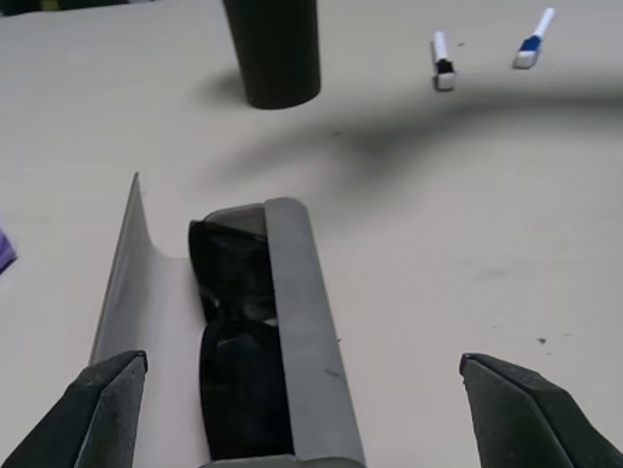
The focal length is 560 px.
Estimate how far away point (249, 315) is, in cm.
22.7
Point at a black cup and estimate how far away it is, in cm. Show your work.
Location: (270, 7)
Opposite edges: (234, 41), (317, 37)
Size in the image = sqrt((317 - 234)^2 + (41 - 37)^2) = 83 px
Real size: about 6.1 cm
Depth = focal length * real size / size in the image = 560 * 6.1 / 83 = 41.2 cm
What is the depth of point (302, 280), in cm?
23.2
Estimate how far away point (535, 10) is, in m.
0.49
